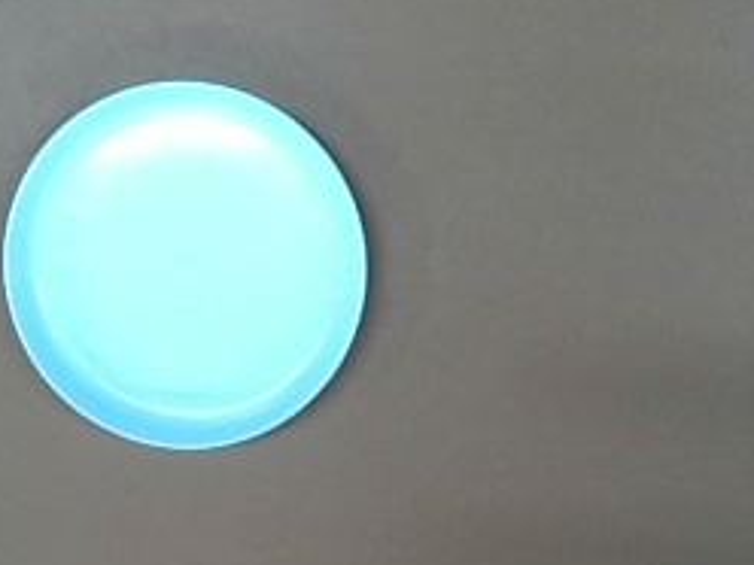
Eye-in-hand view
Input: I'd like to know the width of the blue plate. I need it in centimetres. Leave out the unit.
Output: 18.6
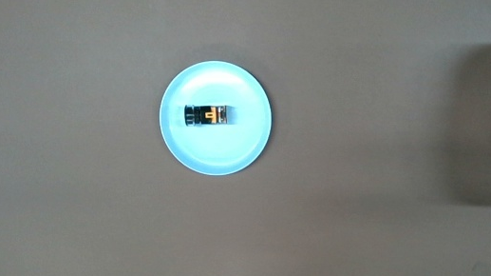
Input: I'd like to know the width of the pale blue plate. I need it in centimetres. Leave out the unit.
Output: 18.5
